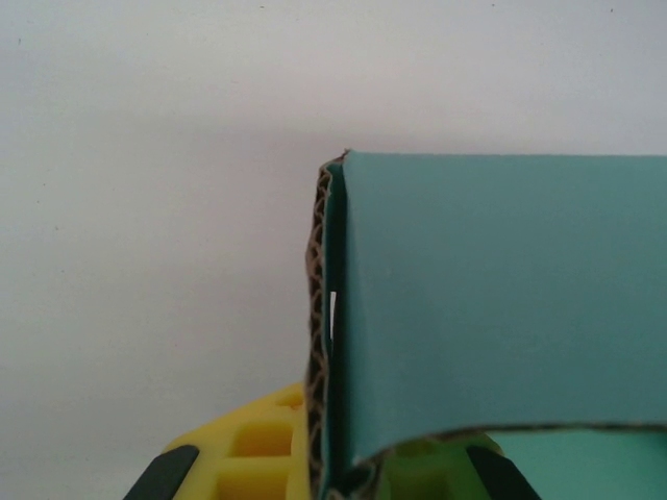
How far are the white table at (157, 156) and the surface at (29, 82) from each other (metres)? Roughly 0.073 metres.
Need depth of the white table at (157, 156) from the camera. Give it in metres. Maybe 0.198 metres.
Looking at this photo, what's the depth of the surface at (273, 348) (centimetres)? The depth is 17.4 centimetres.
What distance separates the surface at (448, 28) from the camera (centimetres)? It's 29.7 centimetres away.
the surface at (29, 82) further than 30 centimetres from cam No
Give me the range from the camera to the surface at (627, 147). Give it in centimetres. That's 29.2 centimetres.
